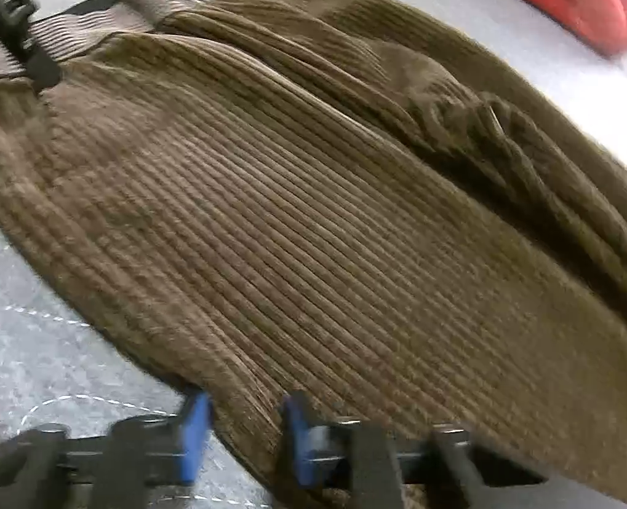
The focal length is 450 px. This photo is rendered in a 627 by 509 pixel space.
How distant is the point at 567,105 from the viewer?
52.3 centimetres

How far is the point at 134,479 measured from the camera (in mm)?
67

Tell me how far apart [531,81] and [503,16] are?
0.752 feet

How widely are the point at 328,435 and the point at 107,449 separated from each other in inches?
1.86

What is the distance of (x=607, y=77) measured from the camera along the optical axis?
69.8cm

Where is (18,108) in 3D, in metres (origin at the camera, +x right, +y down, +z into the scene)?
(-0.168, -0.090, 0.224)

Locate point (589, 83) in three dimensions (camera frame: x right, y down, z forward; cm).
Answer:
(45.4, -27.9, 62.2)

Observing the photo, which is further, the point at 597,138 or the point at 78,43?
the point at 597,138

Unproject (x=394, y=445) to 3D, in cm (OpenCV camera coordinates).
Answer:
(1.8, 3.9, 8.9)

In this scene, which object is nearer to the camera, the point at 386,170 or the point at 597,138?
the point at 386,170

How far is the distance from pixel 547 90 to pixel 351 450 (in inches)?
23.29

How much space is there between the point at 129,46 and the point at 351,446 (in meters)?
0.27

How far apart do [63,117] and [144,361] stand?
0.15m

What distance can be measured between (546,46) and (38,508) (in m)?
0.84

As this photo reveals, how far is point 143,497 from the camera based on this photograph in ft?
0.21

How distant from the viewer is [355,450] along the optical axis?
0.279 ft

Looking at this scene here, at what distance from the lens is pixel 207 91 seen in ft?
0.83

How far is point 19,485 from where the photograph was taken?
0.06m

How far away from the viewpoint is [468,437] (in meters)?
0.09

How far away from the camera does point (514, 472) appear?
0.08 metres
